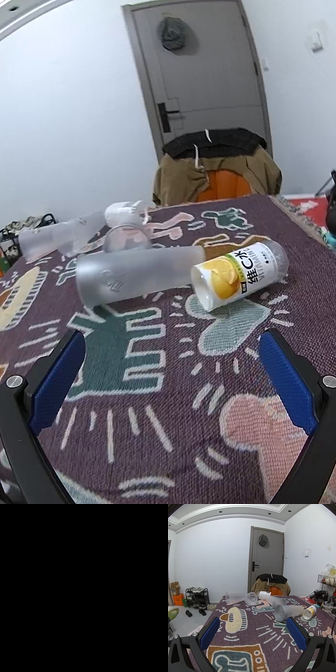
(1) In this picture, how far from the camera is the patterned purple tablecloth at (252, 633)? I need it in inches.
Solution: 11.0 inches.
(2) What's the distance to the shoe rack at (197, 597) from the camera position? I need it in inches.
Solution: 62.0 inches.
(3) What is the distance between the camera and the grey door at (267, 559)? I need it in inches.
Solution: 70.2 inches.
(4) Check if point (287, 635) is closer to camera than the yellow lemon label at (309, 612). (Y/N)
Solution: Y.
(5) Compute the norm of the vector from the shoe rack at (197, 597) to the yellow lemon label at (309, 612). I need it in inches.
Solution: 80.5 inches.
